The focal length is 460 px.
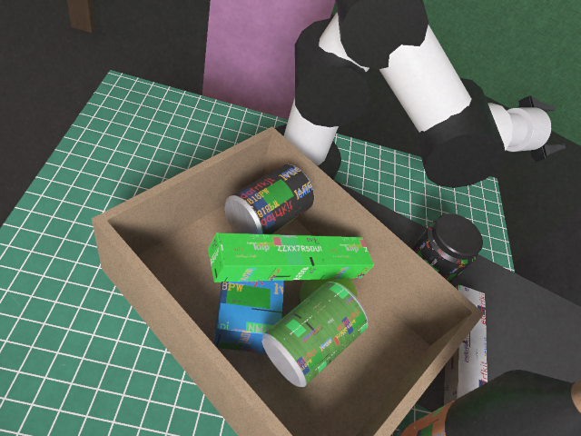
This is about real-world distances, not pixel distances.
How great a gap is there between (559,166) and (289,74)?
1678 mm

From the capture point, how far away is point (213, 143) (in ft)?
2.697

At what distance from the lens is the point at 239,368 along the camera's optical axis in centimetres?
58.9

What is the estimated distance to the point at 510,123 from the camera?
2.155 ft

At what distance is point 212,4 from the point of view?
152.5 cm

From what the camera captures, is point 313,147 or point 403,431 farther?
point 313,147

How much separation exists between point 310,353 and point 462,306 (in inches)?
8.74

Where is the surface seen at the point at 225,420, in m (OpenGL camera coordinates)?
(-0.078, -0.244, -0.550)

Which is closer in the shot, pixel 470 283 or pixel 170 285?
pixel 170 285

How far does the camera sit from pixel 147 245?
0.652m

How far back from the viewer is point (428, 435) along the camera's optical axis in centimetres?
47.8

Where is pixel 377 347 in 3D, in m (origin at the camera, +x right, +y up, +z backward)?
(0.124, -0.185, -0.650)

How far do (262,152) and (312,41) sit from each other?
178 mm

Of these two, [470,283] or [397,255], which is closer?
[397,255]

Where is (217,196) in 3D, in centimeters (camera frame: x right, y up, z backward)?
(-11.3, 3.3, -70.4)

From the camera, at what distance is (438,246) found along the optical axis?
682 millimetres

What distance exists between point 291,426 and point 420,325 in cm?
23.6

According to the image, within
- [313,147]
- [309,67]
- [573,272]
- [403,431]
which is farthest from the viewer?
[573,272]

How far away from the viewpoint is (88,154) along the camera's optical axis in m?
0.745

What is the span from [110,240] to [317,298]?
24.9 cm

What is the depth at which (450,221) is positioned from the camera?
698 mm

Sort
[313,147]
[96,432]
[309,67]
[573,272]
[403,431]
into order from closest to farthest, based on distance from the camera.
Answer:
1. [96,432]
2. [403,431]
3. [309,67]
4. [313,147]
5. [573,272]

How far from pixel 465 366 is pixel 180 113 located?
2.091ft
